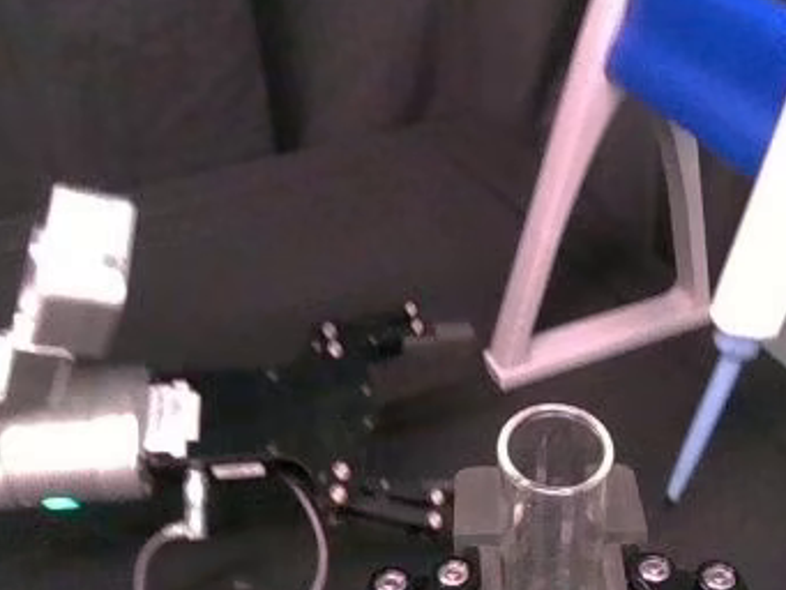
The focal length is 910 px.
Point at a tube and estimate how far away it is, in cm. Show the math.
Pixel: (556, 455)
Edge pixels: (503, 541), (602, 541)
Size in the image = 602 - 503 = 99 px
Actual size ≈ 1.6 cm
Depth = focal length * actual size / size in the image = 910 * 1.6 / 99 = 14.7 cm
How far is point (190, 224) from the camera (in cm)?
73.1
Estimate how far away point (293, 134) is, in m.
0.838
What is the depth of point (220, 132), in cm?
78.7
